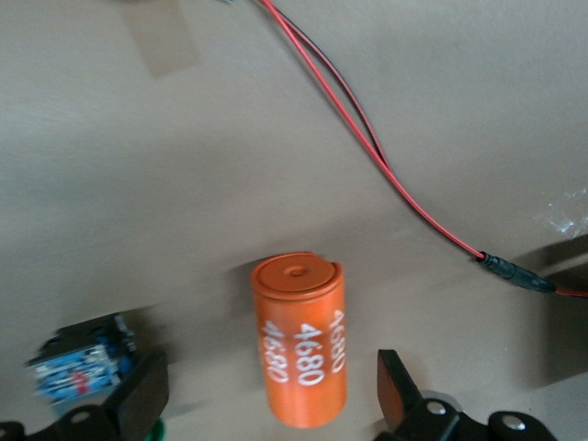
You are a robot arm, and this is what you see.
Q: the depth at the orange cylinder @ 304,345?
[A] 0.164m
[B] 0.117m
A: [A]
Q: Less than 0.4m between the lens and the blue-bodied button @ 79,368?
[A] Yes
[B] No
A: [A]
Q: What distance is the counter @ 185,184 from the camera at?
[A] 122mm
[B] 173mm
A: [B]
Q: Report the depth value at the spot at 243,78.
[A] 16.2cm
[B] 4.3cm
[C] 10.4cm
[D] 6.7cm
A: [A]
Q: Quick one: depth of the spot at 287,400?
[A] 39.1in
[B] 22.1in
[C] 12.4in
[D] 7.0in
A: [D]
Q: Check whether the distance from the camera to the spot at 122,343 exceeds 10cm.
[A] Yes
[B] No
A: [A]
